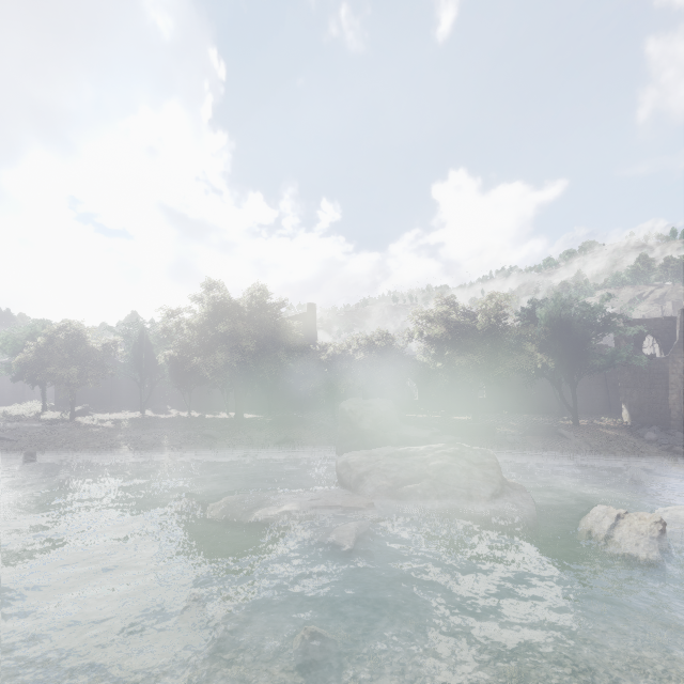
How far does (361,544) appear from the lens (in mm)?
11984

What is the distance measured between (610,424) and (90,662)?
37490 millimetres

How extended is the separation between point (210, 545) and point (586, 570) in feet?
43.7

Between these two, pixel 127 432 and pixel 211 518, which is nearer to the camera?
pixel 211 518

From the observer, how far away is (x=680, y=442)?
26.2 meters

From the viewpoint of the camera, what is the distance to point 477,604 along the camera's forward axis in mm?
9914

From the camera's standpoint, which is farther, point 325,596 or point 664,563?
point 664,563

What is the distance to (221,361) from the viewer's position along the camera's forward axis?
79.9 feet

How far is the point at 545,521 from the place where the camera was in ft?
53.0

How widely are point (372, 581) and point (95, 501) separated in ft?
45.2

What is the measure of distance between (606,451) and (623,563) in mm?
16449

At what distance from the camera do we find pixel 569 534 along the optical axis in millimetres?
14680

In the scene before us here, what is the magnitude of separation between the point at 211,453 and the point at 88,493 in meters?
6.82

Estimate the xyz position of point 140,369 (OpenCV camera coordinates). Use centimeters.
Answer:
(-2010, 272, 3412)

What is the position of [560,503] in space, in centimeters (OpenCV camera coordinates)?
(1162, 861, 1819)

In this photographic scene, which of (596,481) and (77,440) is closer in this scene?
(596,481)

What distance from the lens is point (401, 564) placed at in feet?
39.8

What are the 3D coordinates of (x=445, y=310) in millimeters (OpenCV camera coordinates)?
(8599, -2629, 28516)

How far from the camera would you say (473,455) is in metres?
16.3

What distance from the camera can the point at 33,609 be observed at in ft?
31.1

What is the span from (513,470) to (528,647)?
1578cm

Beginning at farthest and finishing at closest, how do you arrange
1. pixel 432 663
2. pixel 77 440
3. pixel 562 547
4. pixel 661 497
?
pixel 77 440 → pixel 661 497 → pixel 562 547 → pixel 432 663

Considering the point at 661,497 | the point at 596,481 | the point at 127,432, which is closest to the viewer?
the point at 661,497
